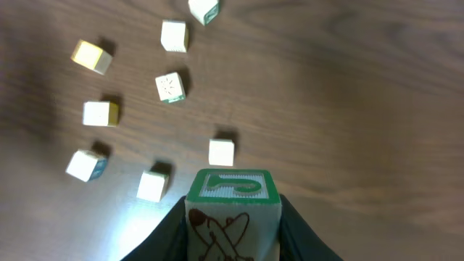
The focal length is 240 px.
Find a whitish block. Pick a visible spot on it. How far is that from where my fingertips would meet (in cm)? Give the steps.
Where the fingertips would meet: at (229, 215), depth ≈ 9.5 cm
Whitish block: at (233, 200), depth ≈ 7.6 cm
Forward = object depth − fingertip depth = 7.6 − 9.5 = -1.9 cm
Right of the fingertips ≈ 0.1 cm
Down from the fingertips ≈ -1.2 cm
Distance = √(forward² + right² + down²) = √((-1.9)² + 0.1² + (-1.2)²) = 2.2 cm
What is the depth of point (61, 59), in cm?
33.6
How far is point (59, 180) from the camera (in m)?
0.33
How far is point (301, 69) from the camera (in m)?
0.34
